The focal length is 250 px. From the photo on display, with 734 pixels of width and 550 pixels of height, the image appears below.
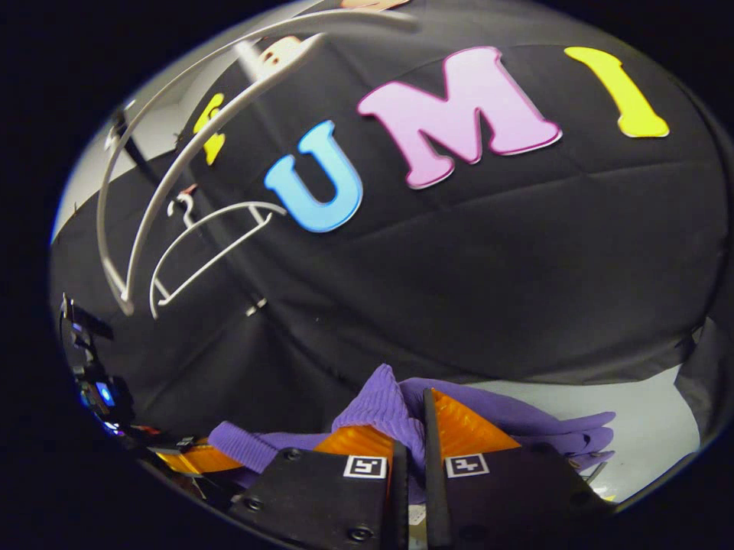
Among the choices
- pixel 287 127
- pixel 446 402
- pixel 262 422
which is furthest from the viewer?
pixel 262 422

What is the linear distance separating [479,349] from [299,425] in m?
1.064

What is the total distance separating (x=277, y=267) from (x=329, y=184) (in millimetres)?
471

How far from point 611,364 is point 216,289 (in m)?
1.579

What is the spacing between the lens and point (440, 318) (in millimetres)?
686

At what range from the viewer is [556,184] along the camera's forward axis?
12.75 inches

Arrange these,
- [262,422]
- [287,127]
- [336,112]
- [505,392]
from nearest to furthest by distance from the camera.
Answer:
[336,112] < [287,127] < [505,392] < [262,422]

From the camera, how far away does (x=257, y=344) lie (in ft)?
3.244

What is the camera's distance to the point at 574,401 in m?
0.536

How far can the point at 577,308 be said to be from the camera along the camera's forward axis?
1.467 feet

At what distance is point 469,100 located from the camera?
0.304 m

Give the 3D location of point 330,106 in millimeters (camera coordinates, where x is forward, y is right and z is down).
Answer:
(439, -110, -443)

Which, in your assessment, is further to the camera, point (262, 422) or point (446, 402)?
point (262, 422)

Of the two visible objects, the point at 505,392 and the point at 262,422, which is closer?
the point at 505,392

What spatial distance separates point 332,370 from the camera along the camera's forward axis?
3.668 feet

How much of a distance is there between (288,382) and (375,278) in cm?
79.8

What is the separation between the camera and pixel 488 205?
0.426 metres

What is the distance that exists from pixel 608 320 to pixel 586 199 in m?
0.412

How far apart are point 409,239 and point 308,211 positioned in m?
0.304

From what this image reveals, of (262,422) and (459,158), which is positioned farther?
(262,422)

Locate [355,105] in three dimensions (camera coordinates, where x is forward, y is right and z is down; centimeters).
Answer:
(41.7, -5.0, -42.1)

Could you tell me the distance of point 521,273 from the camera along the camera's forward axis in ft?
1.569

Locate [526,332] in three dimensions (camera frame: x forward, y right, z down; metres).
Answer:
(0.572, 0.450, 0.190)
